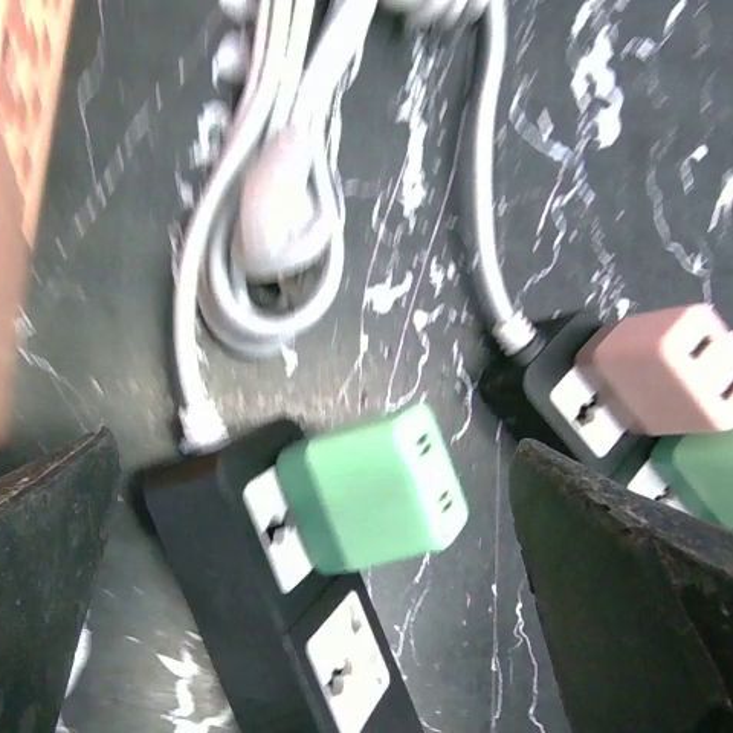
> Estimate the green plug at pixel column 371, row 489's real width, not how big it looks in the image. Use centimeters. Answer in JSON.
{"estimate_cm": 5.0}
> dist the green plug at pixel column 371, row 489 to the black power strip at pixel column 295, row 642 (centimeters)? Answer in JSON.
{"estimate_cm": 4.9}
